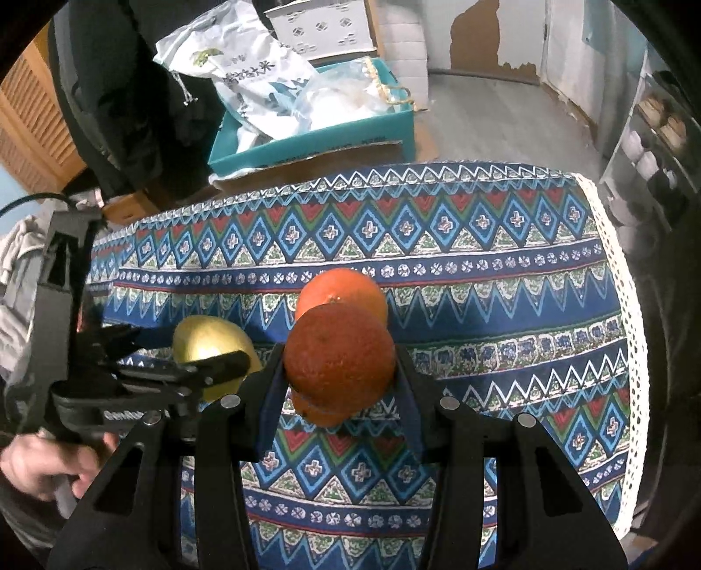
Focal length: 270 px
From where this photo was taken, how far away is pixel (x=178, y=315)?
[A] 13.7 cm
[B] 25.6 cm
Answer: B
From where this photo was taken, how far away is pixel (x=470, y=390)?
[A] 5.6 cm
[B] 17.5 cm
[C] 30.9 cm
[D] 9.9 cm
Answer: B
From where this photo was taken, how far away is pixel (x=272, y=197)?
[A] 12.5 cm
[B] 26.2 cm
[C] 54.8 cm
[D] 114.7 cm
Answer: B
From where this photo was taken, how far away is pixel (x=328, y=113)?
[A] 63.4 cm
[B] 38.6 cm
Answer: B
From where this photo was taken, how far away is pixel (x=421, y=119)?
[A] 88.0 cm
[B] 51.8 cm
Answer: A
